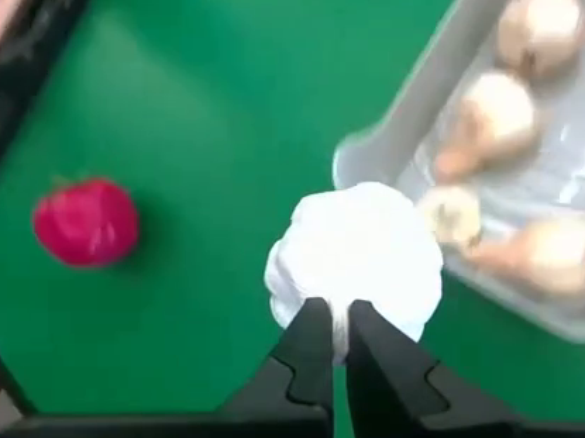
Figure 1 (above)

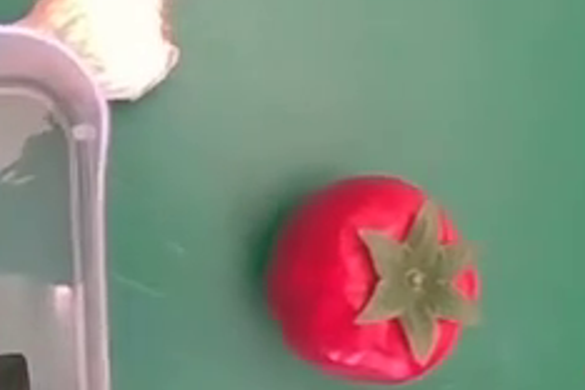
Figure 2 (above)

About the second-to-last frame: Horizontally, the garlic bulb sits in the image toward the right.
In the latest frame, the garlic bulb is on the left.
